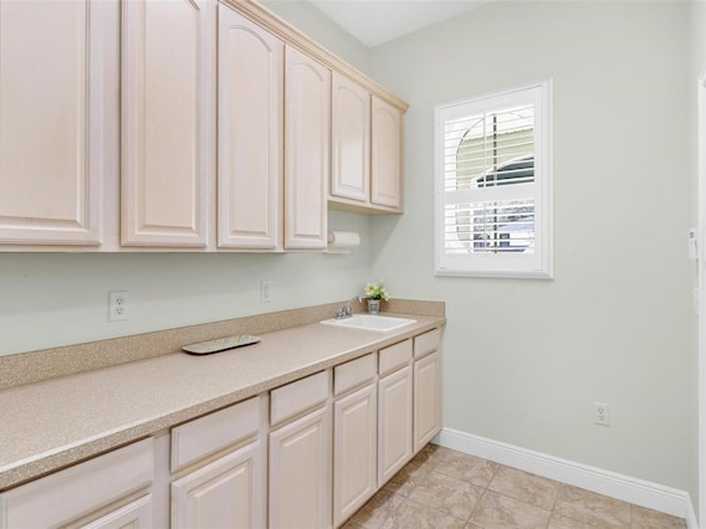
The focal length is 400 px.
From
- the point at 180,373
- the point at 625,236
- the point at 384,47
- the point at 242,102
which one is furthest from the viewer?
the point at 384,47

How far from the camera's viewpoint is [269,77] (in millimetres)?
1856

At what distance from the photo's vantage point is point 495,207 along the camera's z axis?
8.57 ft

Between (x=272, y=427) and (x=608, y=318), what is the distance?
1942 millimetres

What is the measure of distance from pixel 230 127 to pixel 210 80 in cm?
19

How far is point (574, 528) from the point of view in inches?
77.8

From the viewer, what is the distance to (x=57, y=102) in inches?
46.6

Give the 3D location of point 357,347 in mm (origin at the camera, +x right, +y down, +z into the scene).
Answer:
(20, 397, 1910)

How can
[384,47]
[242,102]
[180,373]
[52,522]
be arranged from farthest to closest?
[384,47]
[242,102]
[180,373]
[52,522]

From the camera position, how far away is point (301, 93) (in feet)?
6.68

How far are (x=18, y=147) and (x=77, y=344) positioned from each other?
72cm

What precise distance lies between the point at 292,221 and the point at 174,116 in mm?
717

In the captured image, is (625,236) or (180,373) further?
(625,236)

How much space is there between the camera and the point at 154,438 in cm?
110

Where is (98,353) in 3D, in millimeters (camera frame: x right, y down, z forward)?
(-972, 339, 1511)

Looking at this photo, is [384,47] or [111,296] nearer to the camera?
[111,296]

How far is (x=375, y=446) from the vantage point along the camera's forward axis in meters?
2.08

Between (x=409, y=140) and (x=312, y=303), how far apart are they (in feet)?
4.66

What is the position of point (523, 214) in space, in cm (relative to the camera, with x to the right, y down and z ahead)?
(108, -32, 251)

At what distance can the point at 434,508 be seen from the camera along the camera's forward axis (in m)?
2.12

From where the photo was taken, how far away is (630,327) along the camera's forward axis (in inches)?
86.6

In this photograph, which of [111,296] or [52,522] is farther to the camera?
[111,296]

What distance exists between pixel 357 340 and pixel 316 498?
725 mm
